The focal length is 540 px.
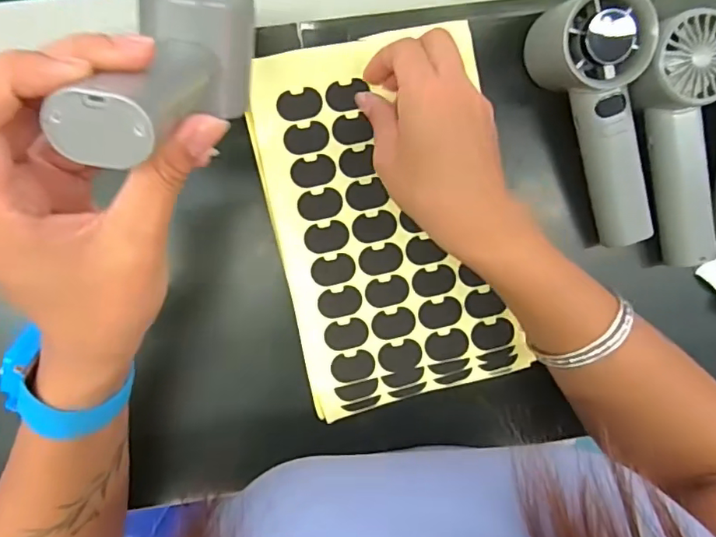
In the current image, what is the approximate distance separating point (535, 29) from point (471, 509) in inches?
11.49

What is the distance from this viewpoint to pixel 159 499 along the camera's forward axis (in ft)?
1.166

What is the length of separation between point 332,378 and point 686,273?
259 millimetres

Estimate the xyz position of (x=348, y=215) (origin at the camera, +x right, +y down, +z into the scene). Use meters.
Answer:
(-0.007, -0.036, 0.354)

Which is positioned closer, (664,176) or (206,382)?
(664,176)

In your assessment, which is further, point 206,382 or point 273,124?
point 206,382

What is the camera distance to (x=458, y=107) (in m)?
0.287

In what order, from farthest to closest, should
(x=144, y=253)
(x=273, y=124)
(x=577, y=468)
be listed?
(x=273, y=124), (x=577, y=468), (x=144, y=253)

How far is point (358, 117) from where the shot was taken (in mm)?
349

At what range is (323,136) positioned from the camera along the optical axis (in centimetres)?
34.8

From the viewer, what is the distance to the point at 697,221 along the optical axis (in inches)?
14.16

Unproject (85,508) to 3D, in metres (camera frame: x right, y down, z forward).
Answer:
(-0.142, 0.124, 0.277)

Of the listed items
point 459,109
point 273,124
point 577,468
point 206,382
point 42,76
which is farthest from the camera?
point 206,382

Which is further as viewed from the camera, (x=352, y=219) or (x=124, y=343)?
(x=352, y=219)

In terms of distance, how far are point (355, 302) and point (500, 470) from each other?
0.515ft

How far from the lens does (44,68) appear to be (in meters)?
0.151

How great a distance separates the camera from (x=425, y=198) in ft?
0.980

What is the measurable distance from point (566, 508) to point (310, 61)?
0.283 meters

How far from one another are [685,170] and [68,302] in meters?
0.361

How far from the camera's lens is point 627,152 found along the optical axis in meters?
0.336

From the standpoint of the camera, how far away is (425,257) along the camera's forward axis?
361mm

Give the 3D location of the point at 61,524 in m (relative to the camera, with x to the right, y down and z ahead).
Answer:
(-0.151, 0.129, 0.270)

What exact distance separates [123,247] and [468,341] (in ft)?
0.809
